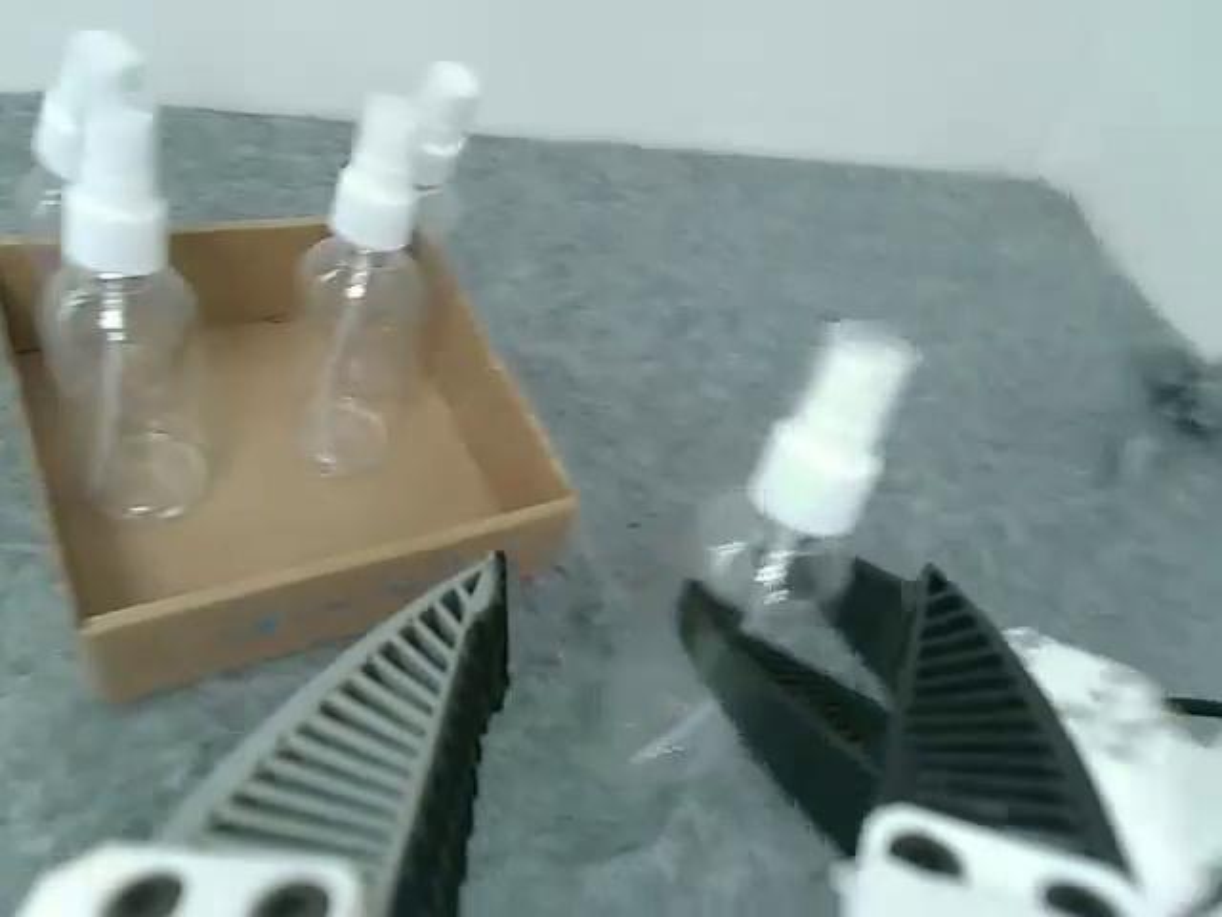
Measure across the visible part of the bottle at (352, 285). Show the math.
Real size ≈ 3.9 cm
Endpoints: (300, 285), (421, 285)
Size in the image = 421 - 300 = 121 px
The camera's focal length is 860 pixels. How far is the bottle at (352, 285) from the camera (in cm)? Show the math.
Depth = focal length * real size / size in the image = 860 * 3.9 / 121 = 27.7 cm
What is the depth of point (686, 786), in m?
0.31
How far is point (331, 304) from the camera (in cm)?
27.8
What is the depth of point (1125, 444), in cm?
54.6
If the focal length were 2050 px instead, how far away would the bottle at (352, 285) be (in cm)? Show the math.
Depth = focal length * real size / size in the image = 2050 * 3.9 / 121 = 66.1 cm
